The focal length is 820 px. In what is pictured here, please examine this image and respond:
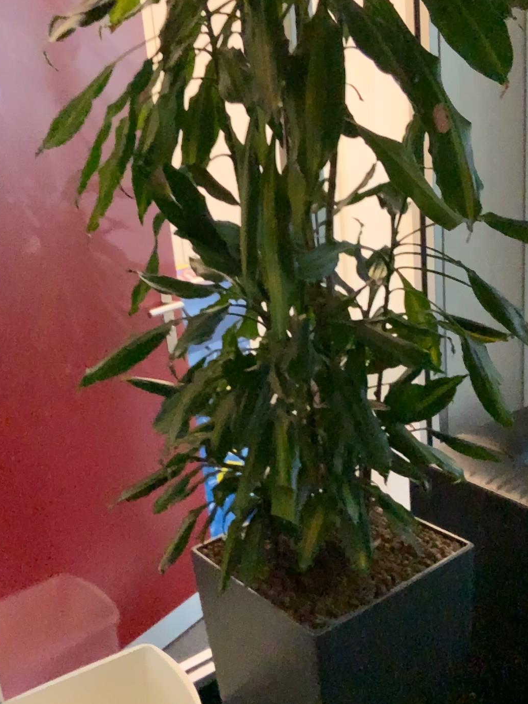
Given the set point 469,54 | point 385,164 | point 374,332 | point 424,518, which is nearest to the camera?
point 469,54

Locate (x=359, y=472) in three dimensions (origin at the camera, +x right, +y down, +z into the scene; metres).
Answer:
(0.16, 0.20, 1.32)

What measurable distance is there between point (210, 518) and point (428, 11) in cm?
90

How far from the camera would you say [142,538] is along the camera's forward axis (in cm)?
241

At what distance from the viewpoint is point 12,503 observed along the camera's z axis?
6.63 ft

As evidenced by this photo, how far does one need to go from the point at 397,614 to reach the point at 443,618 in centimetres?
15

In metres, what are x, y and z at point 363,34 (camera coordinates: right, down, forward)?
(0.12, -0.40, 1.02)

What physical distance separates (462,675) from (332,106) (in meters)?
1.19

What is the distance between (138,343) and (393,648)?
0.72 meters

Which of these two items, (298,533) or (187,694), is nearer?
(298,533)

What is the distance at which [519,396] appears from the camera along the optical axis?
2.59 m

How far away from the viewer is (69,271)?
212 centimetres

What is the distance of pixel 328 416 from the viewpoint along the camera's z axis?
3.86ft

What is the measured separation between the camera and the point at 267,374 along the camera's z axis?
3.83ft

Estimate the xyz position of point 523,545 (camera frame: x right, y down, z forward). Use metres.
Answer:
(0.60, 0.45, 1.86)

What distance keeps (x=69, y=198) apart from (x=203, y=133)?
0.90 metres

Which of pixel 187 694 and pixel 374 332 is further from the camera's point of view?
pixel 187 694

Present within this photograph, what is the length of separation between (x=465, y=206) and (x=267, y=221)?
0.83 ft

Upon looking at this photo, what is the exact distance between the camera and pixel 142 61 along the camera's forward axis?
1.25 metres

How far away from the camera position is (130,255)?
229 centimetres

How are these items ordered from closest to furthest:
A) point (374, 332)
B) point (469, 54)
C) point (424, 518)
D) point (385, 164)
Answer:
1. point (469, 54)
2. point (385, 164)
3. point (374, 332)
4. point (424, 518)

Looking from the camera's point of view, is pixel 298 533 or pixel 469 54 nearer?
pixel 469 54

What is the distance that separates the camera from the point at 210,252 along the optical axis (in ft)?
4.23
